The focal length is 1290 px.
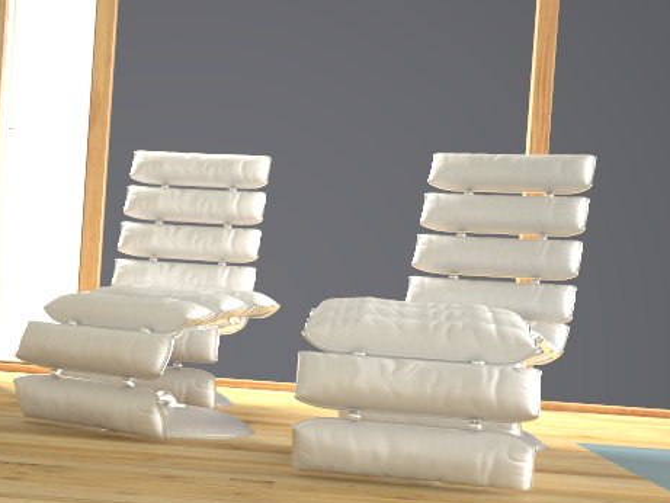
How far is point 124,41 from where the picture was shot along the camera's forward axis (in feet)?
18.2

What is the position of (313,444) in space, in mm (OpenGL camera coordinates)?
(-52, -455, -3042)

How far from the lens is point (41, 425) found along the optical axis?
3677 mm

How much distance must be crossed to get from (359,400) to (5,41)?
8.22 feet

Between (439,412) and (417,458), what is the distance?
121 millimetres

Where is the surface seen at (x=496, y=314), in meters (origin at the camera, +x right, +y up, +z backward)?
(0.41, -0.16, -3.36)

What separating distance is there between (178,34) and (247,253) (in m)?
1.15

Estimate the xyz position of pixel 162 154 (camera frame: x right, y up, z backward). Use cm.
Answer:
(-70, 39, -520)

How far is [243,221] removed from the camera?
511cm

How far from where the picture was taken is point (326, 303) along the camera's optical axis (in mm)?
3509

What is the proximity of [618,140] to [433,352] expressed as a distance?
9.16ft

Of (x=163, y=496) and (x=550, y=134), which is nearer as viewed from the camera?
(x=163, y=496)

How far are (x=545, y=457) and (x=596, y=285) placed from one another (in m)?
1.90

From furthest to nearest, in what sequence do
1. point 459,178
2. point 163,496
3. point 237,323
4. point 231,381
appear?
point 231,381 > point 459,178 > point 237,323 > point 163,496

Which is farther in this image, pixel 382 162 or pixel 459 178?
pixel 382 162

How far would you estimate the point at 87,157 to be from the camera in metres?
5.52

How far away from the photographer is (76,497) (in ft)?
8.31

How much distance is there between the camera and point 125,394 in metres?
3.51

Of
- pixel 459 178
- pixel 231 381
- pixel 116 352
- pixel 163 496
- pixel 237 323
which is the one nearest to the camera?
pixel 163 496

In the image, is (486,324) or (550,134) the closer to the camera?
(486,324)

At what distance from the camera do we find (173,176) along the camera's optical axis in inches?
204

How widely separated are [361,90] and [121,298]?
219 centimetres

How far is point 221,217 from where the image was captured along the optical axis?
5.10 metres
